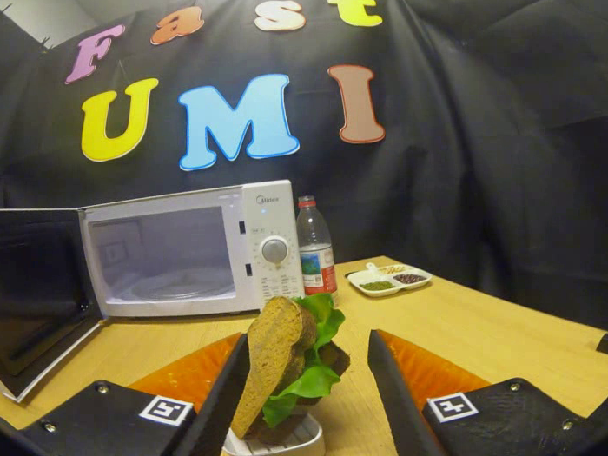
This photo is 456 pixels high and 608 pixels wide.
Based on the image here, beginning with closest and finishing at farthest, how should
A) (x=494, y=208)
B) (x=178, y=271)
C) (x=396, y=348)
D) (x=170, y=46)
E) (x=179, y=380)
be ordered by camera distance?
(x=179, y=380) < (x=396, y=348) < (x=178, y=271) < (x=494, y=208) < (x=170, y=46)

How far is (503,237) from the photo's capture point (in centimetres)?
64.5

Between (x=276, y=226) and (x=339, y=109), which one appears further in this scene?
(x=339, y=109)

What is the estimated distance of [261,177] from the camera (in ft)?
2.48

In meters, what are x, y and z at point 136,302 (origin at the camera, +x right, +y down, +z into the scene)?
(-0.299, 0.154, 0.431)

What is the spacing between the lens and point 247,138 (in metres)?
0.75

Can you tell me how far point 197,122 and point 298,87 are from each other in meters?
0.32

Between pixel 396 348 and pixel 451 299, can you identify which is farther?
pixel 451 299

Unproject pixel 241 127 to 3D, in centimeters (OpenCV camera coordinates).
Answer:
(-17.8, -32.4, 74.2)

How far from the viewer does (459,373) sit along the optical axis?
0.09 m

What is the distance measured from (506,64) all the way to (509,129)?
0.23m

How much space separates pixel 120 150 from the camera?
71.0 centimetres

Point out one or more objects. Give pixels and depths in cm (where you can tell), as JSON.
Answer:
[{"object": "open microwave", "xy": [181, 256], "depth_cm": 46.1}, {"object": "sandwich", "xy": [291, 365]}]

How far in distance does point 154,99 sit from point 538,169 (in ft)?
3.68

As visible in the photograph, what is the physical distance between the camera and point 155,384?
8.1 cm

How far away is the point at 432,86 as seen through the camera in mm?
749

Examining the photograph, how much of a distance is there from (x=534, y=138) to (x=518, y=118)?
80 mm

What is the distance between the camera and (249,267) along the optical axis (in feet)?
1.49
